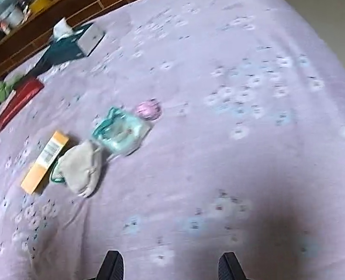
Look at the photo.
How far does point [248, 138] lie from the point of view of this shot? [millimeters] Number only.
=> 276
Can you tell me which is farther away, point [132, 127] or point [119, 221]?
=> point [132, 127]
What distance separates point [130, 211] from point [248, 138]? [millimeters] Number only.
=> 153
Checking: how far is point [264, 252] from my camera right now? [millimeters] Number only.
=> 199
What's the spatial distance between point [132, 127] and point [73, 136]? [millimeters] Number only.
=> 143
